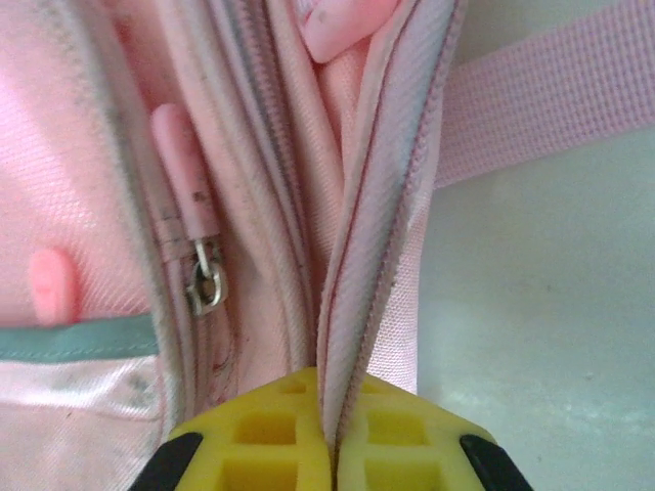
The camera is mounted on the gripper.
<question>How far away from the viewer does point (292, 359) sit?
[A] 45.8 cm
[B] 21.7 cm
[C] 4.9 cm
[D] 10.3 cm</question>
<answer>D</answer>
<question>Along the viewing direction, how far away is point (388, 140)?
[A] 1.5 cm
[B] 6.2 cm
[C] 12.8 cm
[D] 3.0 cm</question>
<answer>B</answer>
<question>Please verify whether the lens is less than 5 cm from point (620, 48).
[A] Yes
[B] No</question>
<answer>B</answer>
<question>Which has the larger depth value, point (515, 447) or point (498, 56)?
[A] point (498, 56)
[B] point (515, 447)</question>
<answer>B</answer>
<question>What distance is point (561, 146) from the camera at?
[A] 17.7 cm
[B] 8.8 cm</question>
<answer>B</answer>
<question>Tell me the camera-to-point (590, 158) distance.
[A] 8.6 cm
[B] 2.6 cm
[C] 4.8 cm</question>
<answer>A</answer>
